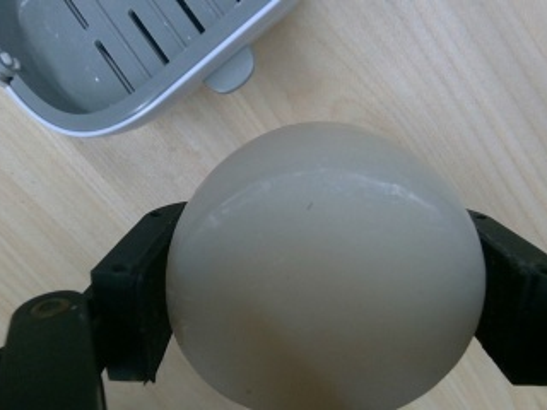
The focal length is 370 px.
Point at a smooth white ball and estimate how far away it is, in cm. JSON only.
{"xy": [327, 265], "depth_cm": 6.9}
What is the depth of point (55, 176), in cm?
18.4
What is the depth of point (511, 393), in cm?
22.5
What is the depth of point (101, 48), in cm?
13.5
